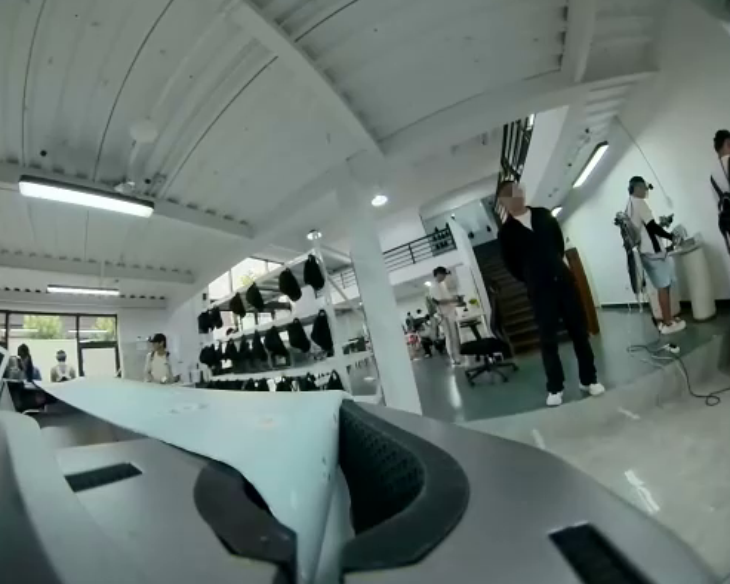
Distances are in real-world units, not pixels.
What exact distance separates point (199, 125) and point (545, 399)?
11.164 feet

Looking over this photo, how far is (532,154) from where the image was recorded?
8.737 feet

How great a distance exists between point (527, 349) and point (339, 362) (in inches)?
119.18

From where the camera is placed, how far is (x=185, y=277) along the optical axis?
3271 millimetres

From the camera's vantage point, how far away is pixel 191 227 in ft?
6.51

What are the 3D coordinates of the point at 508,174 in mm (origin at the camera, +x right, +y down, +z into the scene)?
(3225, -2590, 4260)

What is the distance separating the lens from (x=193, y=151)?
1358 mm

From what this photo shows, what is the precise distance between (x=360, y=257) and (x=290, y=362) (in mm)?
1092

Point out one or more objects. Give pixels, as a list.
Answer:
- cloth (231, 440)

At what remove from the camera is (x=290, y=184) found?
218.1 centimetres

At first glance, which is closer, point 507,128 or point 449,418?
point 449,418

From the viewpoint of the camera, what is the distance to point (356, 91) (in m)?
1.32

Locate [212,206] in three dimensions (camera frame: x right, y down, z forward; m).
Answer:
(-1.671, -0.949, 2.079)

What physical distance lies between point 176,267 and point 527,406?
4826 mm

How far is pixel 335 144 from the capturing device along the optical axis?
1.82m

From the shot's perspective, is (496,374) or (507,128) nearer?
(496,374)

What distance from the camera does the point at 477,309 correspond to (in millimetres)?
3328

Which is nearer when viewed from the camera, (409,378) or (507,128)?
(409,378)
